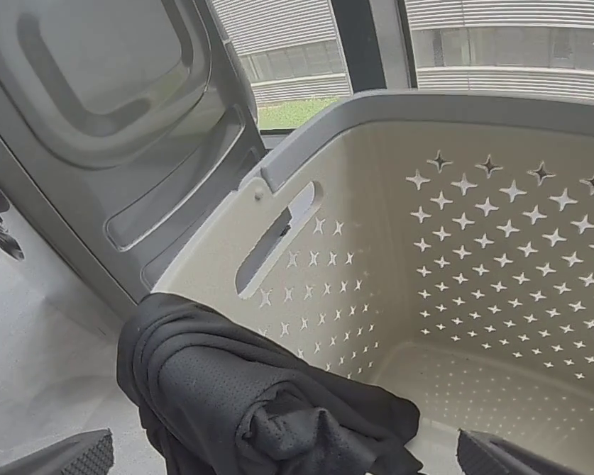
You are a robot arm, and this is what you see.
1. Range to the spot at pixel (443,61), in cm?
65.0 cm
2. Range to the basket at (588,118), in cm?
20.6 cm
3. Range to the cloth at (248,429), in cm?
12.6 cm
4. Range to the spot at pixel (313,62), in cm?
78.0 cm
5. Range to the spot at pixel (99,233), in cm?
39.0 cm
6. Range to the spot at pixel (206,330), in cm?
15.9 cm
